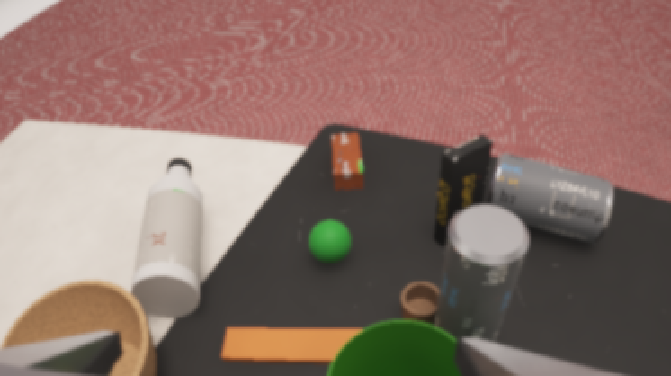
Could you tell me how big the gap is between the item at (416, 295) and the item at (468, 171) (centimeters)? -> 6.4 cm
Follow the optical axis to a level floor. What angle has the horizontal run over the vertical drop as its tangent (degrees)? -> 49°
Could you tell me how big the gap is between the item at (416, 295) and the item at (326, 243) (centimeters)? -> 6.9 cm
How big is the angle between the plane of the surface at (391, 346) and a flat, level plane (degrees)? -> 90°
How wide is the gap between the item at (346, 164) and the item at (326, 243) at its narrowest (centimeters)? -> 7.5 cm
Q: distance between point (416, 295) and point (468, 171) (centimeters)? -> 11.9 cm
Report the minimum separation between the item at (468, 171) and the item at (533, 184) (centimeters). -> 0.7 cm
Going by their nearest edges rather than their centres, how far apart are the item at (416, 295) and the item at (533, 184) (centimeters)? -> 11.1 cm
